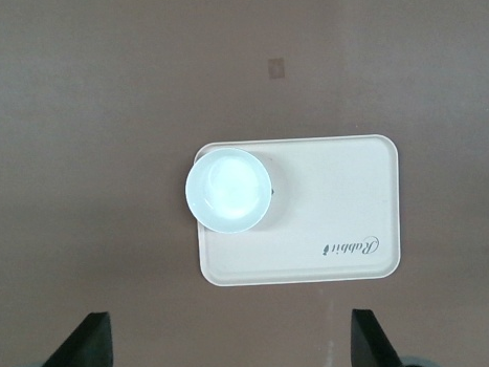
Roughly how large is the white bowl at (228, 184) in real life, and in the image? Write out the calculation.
Actual size ≈ 12.0 cm
Edges: (185, 190), (271, 190)
Size in pixels = 271 - 185 = 86 px
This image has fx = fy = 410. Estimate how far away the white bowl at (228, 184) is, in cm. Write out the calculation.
Depth = focal length · actual size / size in pixels = 410 · 12.0 / 86 = 57.2 cm
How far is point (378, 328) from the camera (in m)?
0.133
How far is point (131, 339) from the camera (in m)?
0.632
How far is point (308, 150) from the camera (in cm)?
61.2
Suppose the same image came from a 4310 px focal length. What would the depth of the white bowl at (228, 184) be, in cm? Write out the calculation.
Depth = focal length · actual size / size in pixels = 4310 · 12.0 / 86 = 601.4 cm
